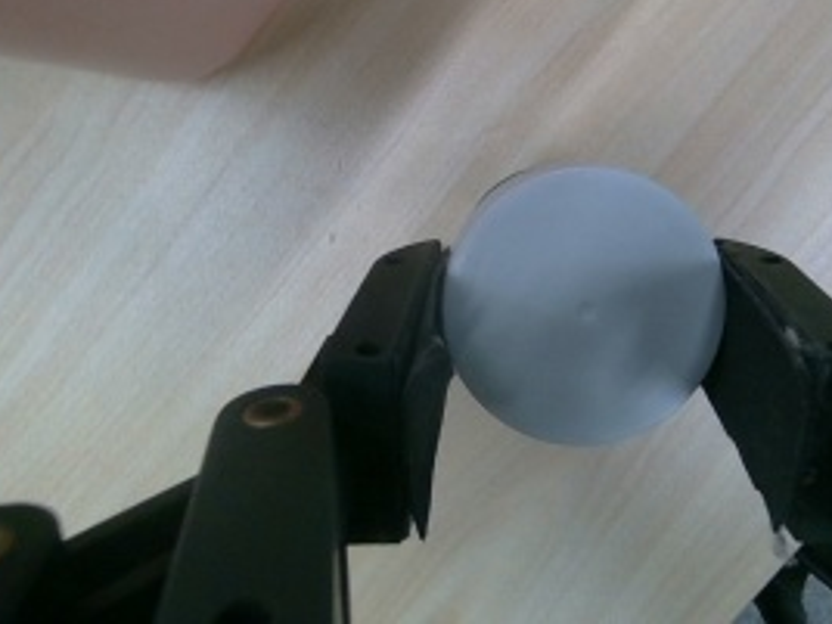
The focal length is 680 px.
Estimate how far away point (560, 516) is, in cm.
19.1
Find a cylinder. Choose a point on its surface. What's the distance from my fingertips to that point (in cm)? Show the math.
Where the fingertips would meet: pixel (569, 296), depth ≈ 11.4 cm
Cylinder: pixel (585, 302), depth ≈ 9.4 cm
Ahead = object depth − fingertip depth = 9.4 − 11.4 = -2.0 cm
Right of the fingertips ≈ 0.0 cm
Down from the fingertips ≈ 0.0 cm
Total distance = √(ahead² + right² + down²) = √((-2.0)² + 0.0² + 0.0²) = 2.0 cm
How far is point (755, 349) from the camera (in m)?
0.09
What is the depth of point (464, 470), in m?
0.18
